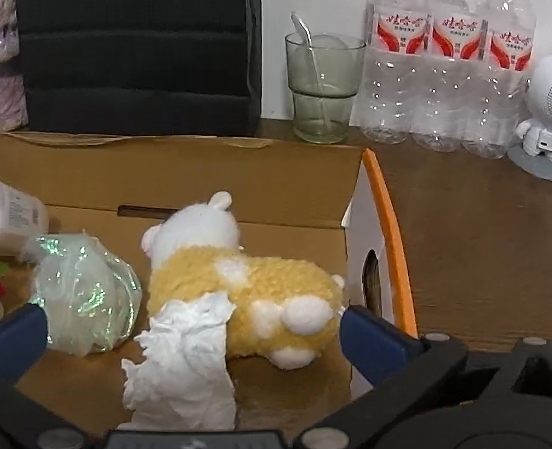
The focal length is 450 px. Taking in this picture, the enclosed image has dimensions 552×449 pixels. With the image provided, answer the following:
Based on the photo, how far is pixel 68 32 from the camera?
0.399 m

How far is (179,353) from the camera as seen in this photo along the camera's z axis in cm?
19.0

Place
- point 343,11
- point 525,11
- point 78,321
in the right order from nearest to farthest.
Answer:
point 78,321 → point 525,11 → point 343,11

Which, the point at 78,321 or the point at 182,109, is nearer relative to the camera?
the point at 78,321

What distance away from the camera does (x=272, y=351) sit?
0.228 m

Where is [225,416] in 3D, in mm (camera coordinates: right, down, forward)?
(-20, 84, 184)

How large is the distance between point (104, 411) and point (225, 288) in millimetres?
96

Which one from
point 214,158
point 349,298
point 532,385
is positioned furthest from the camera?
point 214,158

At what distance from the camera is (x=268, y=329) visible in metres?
0.223

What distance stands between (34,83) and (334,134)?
0.339 metres

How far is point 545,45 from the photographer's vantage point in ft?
1.464

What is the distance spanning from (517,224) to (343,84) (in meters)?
0.225

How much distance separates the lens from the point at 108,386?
0.746 ft

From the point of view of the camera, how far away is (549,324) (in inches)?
11.15

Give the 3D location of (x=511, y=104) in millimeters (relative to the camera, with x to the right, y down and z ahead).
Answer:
(275, -130, 453)

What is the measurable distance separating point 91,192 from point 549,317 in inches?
14.95

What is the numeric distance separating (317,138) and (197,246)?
28.1cm

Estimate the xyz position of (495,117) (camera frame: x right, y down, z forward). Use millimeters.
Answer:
(257, -117, 464)

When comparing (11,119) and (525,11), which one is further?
(11,119)

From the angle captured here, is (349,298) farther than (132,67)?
No

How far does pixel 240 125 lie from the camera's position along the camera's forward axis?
43.7 cm

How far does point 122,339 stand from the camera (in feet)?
0.774

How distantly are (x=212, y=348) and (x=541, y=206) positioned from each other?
0.387 m
